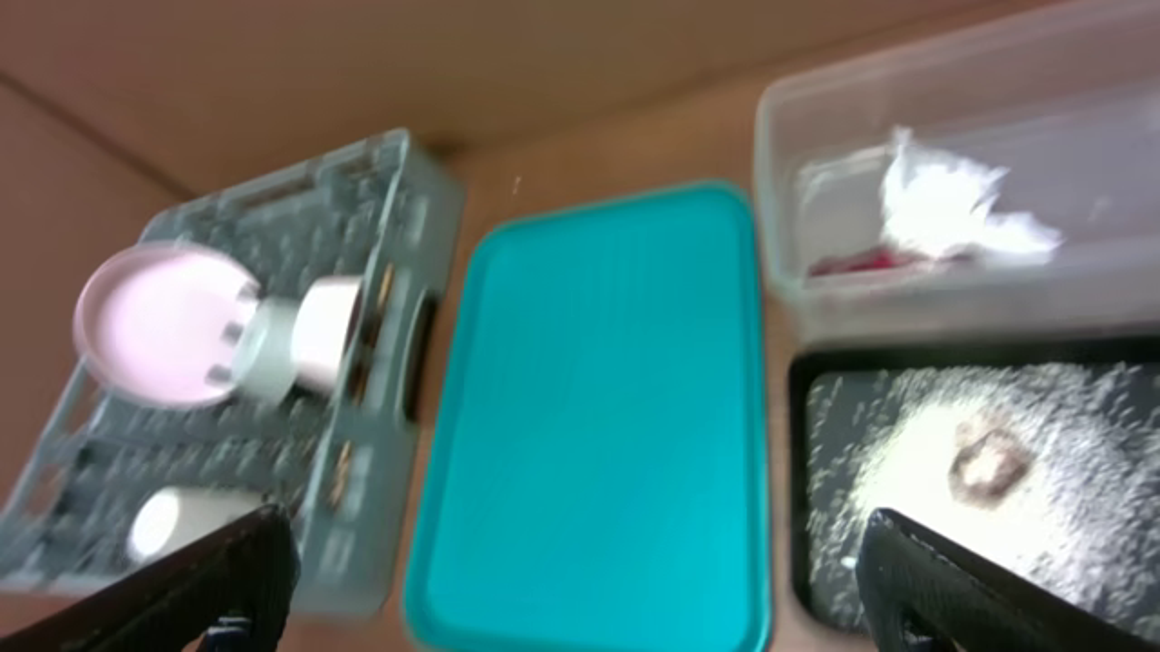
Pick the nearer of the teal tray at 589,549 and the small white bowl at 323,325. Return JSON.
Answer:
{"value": "teal tray"}
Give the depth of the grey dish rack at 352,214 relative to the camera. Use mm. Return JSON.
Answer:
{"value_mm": 735}
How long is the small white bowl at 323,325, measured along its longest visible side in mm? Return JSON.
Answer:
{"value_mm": 111}
